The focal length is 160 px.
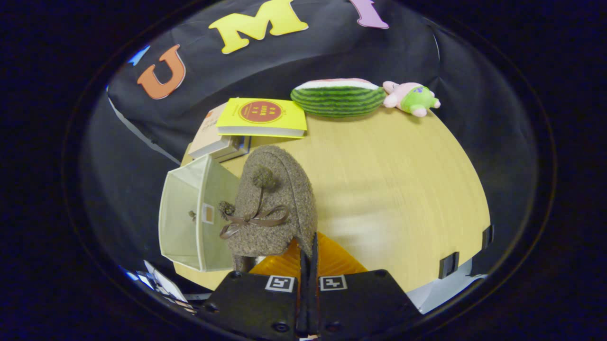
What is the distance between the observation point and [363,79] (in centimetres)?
35.5

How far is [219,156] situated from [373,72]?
0.783m

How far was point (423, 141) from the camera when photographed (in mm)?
365

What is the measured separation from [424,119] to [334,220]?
49.6cm

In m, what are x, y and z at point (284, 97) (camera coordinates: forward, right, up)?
(0.609, -0.109, 0.407)

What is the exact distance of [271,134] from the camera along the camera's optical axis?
0.422 meters

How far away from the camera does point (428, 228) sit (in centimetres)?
25.8

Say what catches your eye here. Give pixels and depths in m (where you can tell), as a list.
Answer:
- pale wooden tabletop (393, 180): 0.337 m
- green striped watermelon plush (337, 98): 0.370 m
- brown woolly slipper (272, 203)

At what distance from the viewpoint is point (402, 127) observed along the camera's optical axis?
0.404 m

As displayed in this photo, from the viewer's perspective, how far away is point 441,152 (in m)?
0.334

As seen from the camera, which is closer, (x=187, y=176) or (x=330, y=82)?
(x=187, y=176)

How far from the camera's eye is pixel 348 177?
1.205 ft

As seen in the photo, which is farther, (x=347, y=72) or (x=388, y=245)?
(x=347, y=72)

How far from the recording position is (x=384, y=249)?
10.54 inches

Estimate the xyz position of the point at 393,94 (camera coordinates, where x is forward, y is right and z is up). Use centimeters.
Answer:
(39.8, 28.4, 31.9)

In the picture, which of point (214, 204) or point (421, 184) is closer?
point (214, 204)

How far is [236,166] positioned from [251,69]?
0.449m

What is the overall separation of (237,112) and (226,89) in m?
0.267
